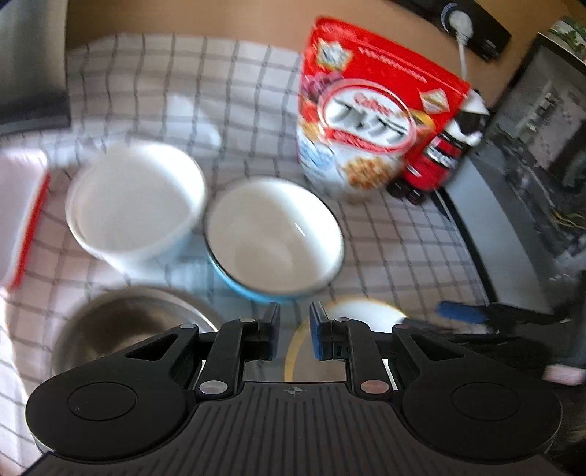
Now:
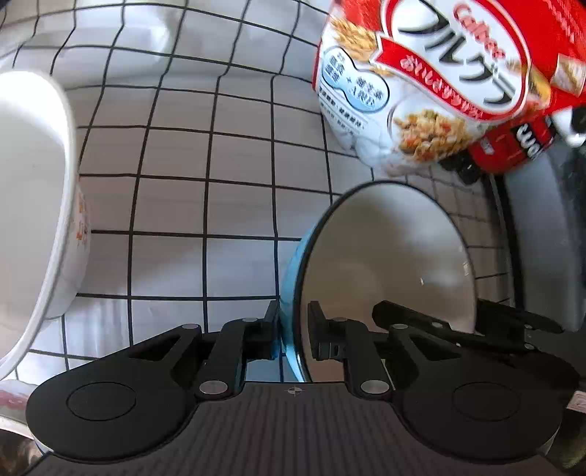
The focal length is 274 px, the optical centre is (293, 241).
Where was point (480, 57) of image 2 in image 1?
[377, 117]
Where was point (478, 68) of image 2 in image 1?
[378, 124]
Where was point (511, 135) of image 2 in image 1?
[425, 157]
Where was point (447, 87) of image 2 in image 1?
[363, 141]
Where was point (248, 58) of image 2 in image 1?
[260, 149]
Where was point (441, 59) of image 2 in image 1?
[355, 127]
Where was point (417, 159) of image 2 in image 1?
[362, 189]
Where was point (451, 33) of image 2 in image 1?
[356, 112]
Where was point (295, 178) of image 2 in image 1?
hidden
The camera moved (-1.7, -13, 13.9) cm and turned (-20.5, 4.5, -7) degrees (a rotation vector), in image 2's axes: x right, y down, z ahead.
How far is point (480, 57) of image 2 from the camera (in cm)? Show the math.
In image 1: (377, 117)
Lens distortion: too large to triangulate
Estimated depth ≈ 12.7 cm
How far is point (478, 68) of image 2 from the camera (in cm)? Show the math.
In image 1: (378, 124)
Lens distortion: too large to triangulate
Estimated depth ≈ 13.5 cm
